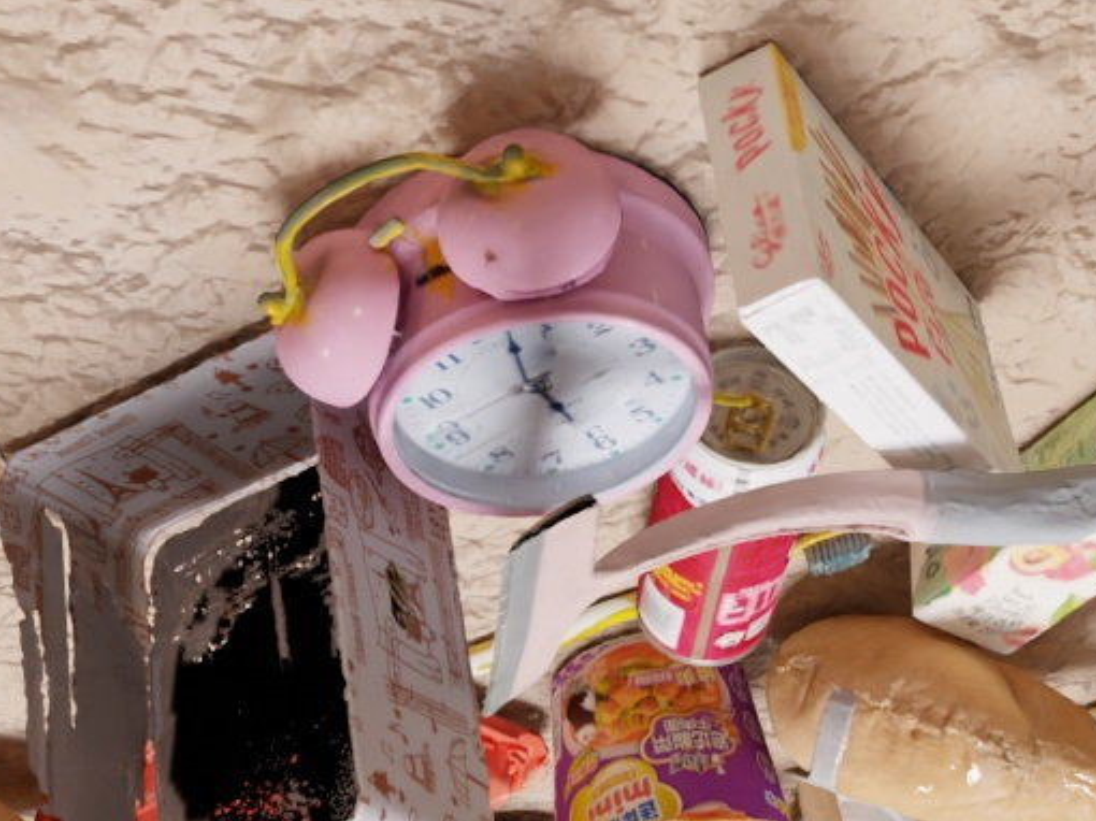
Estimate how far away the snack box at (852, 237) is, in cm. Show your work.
Edge pixels: (701, 75), (1009, 469)
Actual span parallel to the image plane: about 14.8 cm
Span in the image = sqrt((1009 - 701)^2 + (469 - 75)^2) = 500 px
Focal length: about 1970 px
Depth = focal length * actual span / span in the image = 1970 * 14.8 / 500 = 58.3 cm
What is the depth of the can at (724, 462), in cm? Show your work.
Edge pixels: (762, 347), (686, 661)
Actual span parallel to the image plane: about 11.5 cm
Span in the image = sqrt((762 - 686)^2 + (661 - 347)^2) = 323 px
Depth = focal length * actual span / span in the image = 1970 * 11.5 / 323 = 70.1 cm
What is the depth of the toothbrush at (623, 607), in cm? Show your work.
Edge pixels: (470, 660), (874, 538)
Actual span parallel to the image plane: about 16.9 cm
Span in the image = sqrt((874 - 470)^2 + (660 - 538)^2) = 422 px
Depth = focal length * actual span / span in the image = 1970 * 16.9 / 422 = 78.9 cm
